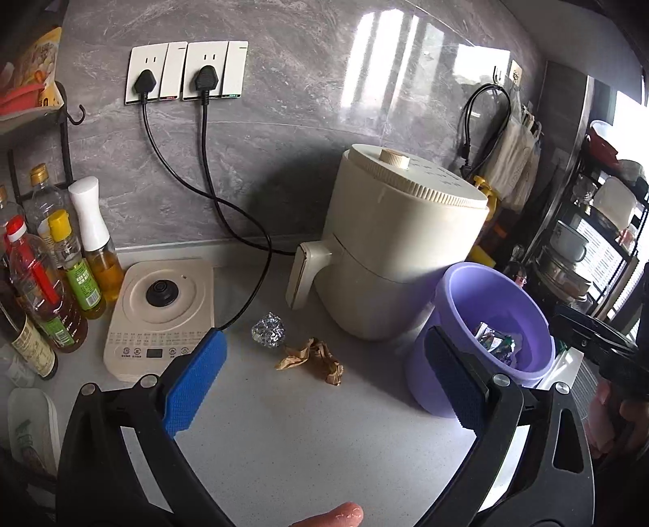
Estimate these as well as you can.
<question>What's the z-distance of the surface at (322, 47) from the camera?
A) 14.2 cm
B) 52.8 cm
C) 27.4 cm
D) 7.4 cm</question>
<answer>C) 27.4 cm</answer>
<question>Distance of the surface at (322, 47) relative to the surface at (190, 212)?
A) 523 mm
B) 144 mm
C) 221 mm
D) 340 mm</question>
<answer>D) 340 mm</answer>
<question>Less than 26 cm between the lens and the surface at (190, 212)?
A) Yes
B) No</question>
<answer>B) No</answer>
